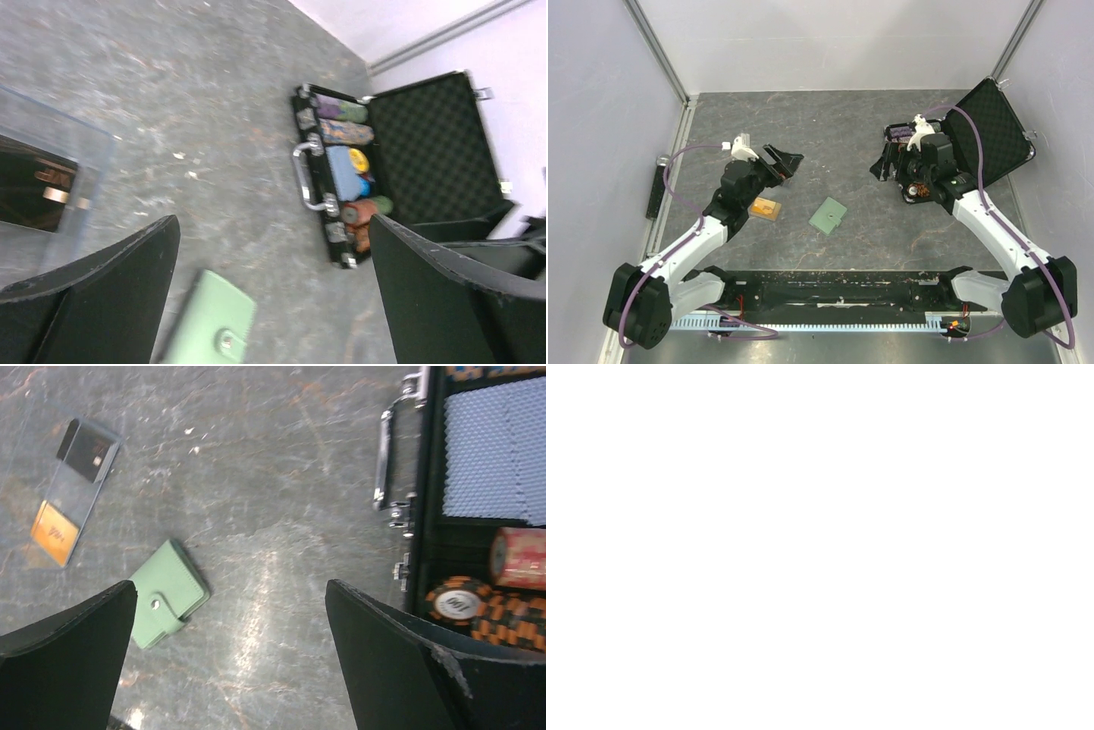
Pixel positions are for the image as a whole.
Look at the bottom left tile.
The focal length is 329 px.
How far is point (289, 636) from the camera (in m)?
0.306
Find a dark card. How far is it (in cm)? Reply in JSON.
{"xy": [91, 447], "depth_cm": 43.3}
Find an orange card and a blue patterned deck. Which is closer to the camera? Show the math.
Orange card: at (56, 531), depth ≈ 45.7 cm
Blue patterned deck: at (497, 448), depth ≈ 21.9 cm
Comparison: 21.9 < 45.7
Closer to the camera: blue patterned deck
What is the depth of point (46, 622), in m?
0.095
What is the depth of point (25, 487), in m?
0.491
